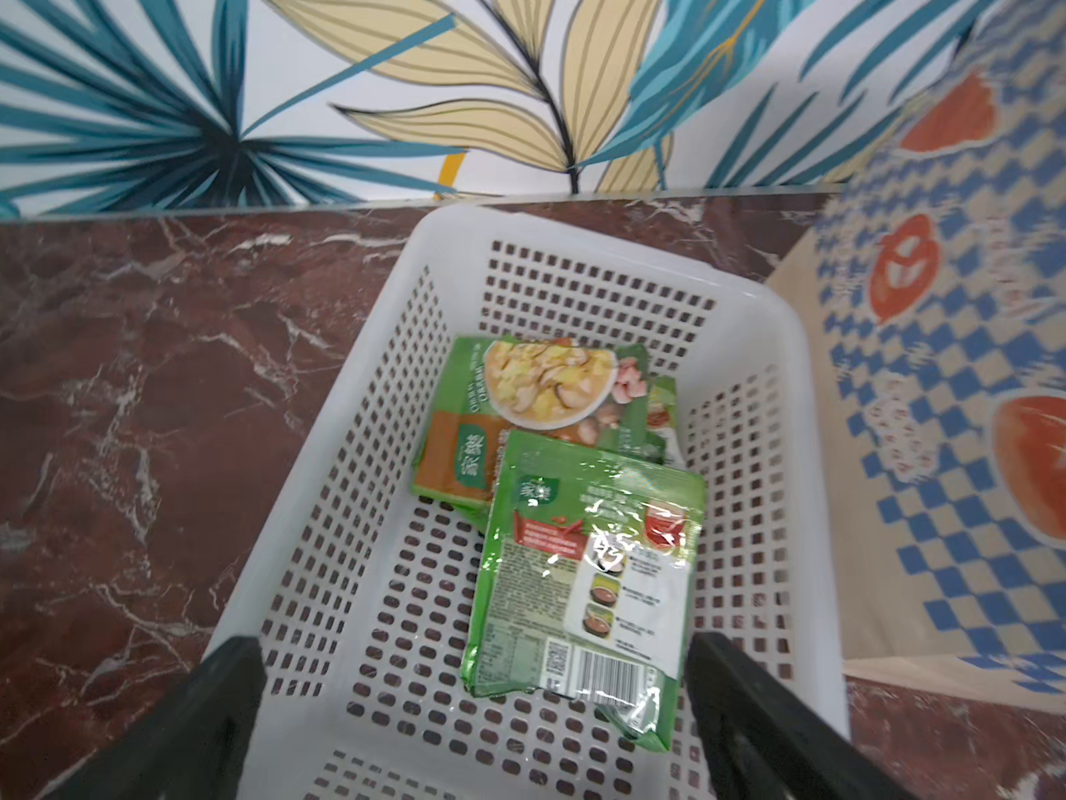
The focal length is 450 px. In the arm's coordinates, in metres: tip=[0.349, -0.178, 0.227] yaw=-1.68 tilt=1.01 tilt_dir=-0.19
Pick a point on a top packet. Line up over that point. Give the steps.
Top packet: at (585, 575)
Where the gripper would land: (434, 674)
Offset right in the picture ≈ 0.092 m
Offset up in the picture ≈ 0.049 m
Picture right, in the arm's axes = (cos(yaw), sin(yaw)) = (cos(-1.68), sin(-1.68)) = (-0.109, -0.994)
Picture up, in the arm's axes = (-sin(yaw), cos(yaw)) = (0.994, -0.109)
Move = offset right × picture right + offset up × picture up = 0.092 × (-0.109, -0.994) + 0.049 × (0.994, -0.109) = (0.039, -0.097) m
Target = tip + move = (0.349, -0.178) + (0.039, -0.097) = (0.388, -0.275) m
Length of the move = √(0.039² + (-0.097)²) = 0.105 m
Lined up before moving (within 0.02 m)? 0.105 ≥ 0.02, so no
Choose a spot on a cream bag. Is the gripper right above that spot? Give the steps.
Cream bag: at (975, 348)
Where the gripper would land: (434, 674)
Offset right in the picture ≈ 0.228 m
Offset up in the picture ≈ 0.113 m
Picture right, in the arm's axes = (cos(yaw), sin(yaw)) = (cos(-1.68), sin(-1.68)) = (-0.109, -0.994)
Picture up, in the arm's axes = (-sin(yaw), cos(yaw)) = (0.994, -0.109)
Move = offset right × picture right + offset up × picture up = 0.228 × (-0.109, -0.994) + 0.113 × (0.994, -0.109) = (0.087, -0.239) m
Target = tip + move = (0.349, -0.178) + (0.087, -0.239) = (0.436, -0.417) m
Length of the move = √(0.087² + (-0.239)²) = 0.254 m
Lined up (within 0.02 m)? 0.254 ≥ 0.02, so no
